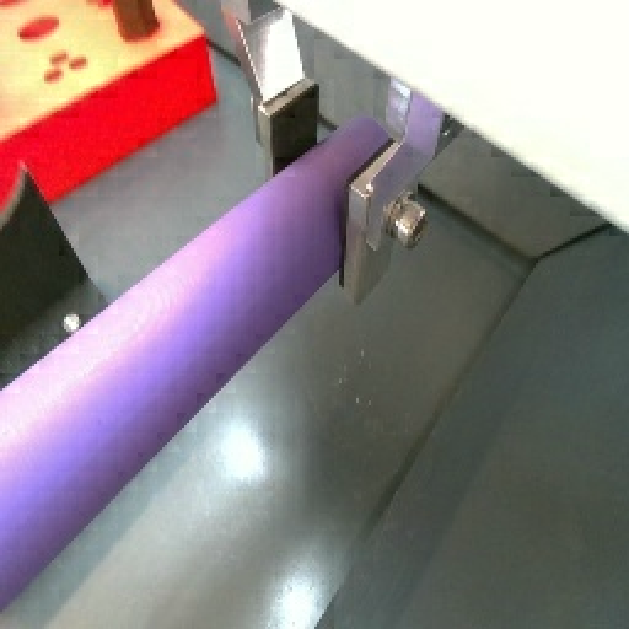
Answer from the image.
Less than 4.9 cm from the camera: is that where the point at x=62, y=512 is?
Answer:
No
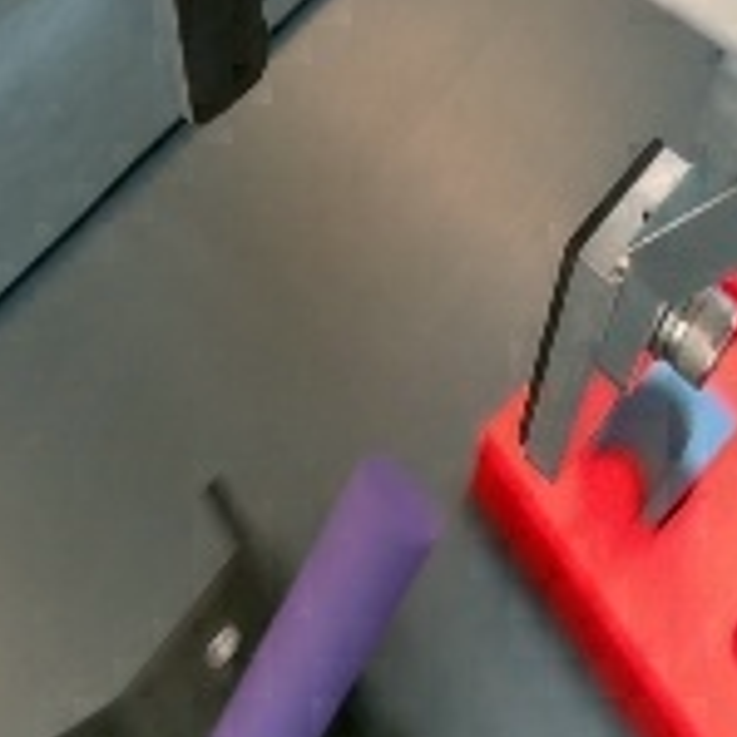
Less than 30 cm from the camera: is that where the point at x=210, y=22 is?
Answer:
Yes
